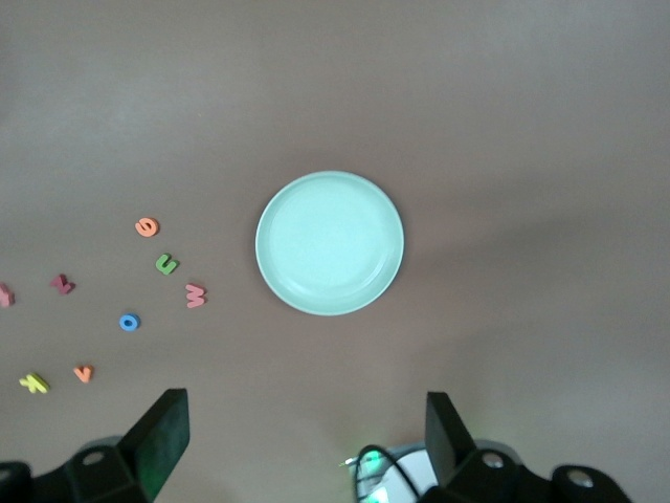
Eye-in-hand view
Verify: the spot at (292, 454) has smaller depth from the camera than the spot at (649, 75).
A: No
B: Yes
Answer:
A
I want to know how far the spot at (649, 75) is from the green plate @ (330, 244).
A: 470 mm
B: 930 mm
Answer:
A
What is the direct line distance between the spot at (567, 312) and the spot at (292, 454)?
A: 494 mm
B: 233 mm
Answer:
A
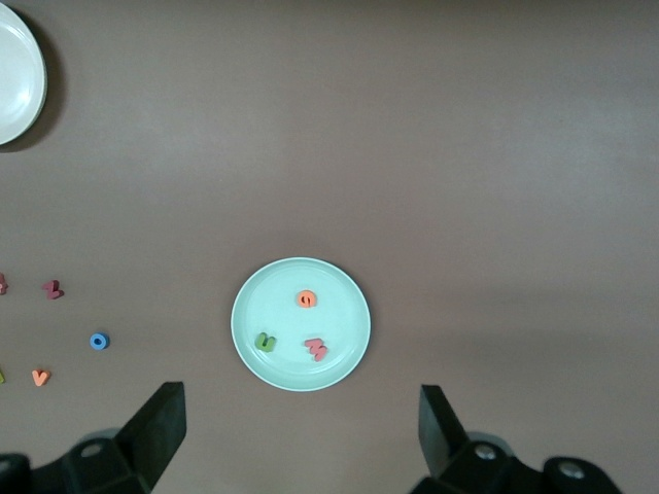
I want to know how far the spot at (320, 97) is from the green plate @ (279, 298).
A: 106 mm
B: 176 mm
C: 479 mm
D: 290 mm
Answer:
D
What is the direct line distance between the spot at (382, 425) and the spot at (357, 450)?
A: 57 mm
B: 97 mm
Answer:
A
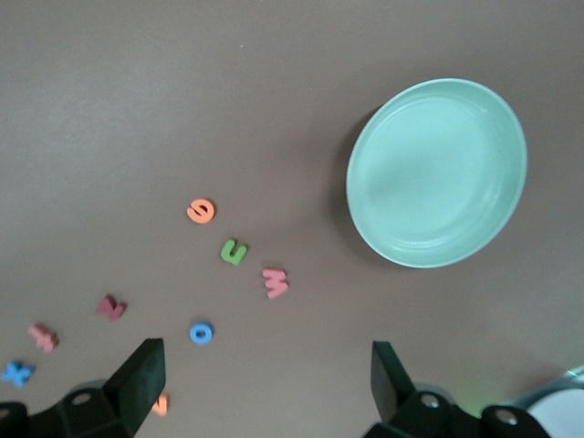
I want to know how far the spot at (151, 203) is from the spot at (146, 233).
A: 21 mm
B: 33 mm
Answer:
B
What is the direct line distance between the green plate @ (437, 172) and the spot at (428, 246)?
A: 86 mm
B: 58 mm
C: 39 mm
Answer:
A
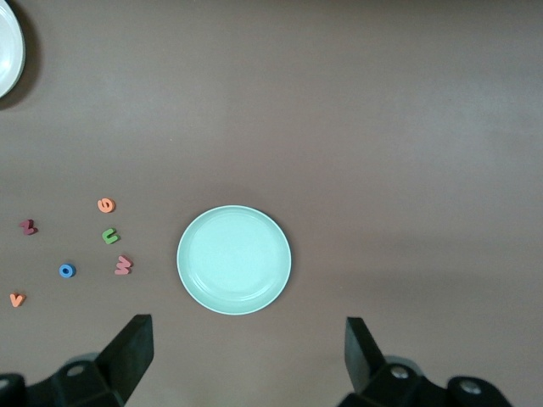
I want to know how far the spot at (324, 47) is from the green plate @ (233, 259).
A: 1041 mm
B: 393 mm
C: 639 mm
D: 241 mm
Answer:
B
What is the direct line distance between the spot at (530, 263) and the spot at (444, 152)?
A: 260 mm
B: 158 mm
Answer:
A
